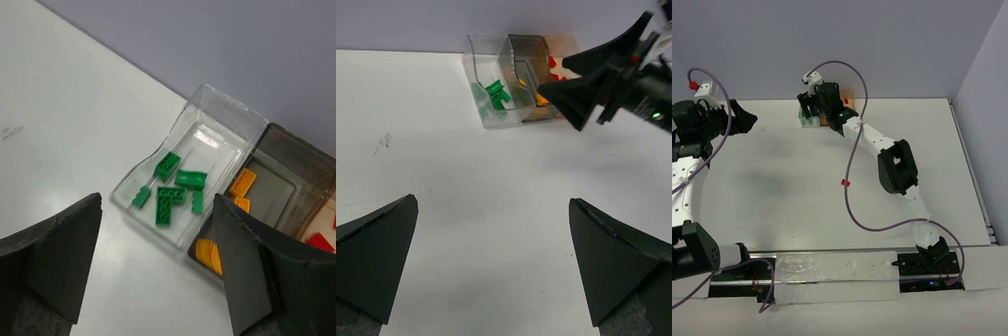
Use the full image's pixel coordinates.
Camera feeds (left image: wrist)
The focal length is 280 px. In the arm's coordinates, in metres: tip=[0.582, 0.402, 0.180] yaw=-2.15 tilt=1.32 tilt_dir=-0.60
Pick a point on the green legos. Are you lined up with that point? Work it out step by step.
Green legos: pixel (174, 189)
Going straight down, the gripper lands at: (151, 247)
Gap right in the image ≈ 0.023 m
Gap up in the image ≈ 0.059 m
Image right, in the arm's axes = (cos(yaw), sin(yaw)) = (cos(-2.15), sin(-2.15)) = (-0.547, -0.837)
Image up, in the arm's axes = (-sin(yaw), cos(yaw)) = (0.837, -0.547)
Move = gap right × image right + gap up × image up = 0.023 × (-0.547, -0.837) + 0.059 × (0.837, -0.547) = (0.037, -0.052) m
Target = tip + move = (0.582, 0.402) + (0.037, -0.052) = (0.619, 0.350) m
Length of the move = √(0.037² + (-0.052)²) = 0.064 m
Lined up (within 0.02 m)? 0.064 ≥ 0.02, so no
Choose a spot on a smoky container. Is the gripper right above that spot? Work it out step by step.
Smoky container: pixel (300, 150)
Going straight down, the gripper lands at: (151, 247)
Gap right in the image ≈ 0.151 m
Gap up in the image ≈ 0.090 m
Image right, in the arm's axes = (cos(yaw), sin(yaw)) = (cos(-2.15), sin(-2.15)) = (-0.547, -0.837)
Image up, in the arm's axes = (-sin(yaw), cos(yaw)) = (0.837, -0.547)
Move = gap right × image right + gap up × image up = 0.151 × (-0.547, -0.837) + 0.090 × (0.837, -0.547) = (-0.007, -0.176) m
Target = tip + move = (0.582, 0.402) + (-0.007, -0.176) = (0.575, 0.226) m
Length of the move = √((-0.007)² + (-0.176)²) = 0.176 m
Lined up (within 0.02 m)? 0.176 ≥ 0.02, so no
